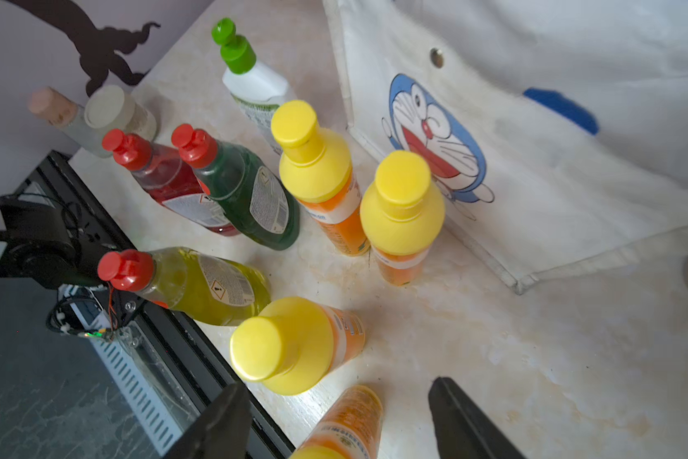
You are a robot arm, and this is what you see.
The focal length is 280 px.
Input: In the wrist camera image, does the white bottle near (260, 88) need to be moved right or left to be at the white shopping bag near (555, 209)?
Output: right
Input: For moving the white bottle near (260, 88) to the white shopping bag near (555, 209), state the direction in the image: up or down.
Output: down
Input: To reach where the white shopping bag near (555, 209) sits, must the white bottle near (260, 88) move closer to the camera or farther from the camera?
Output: closer
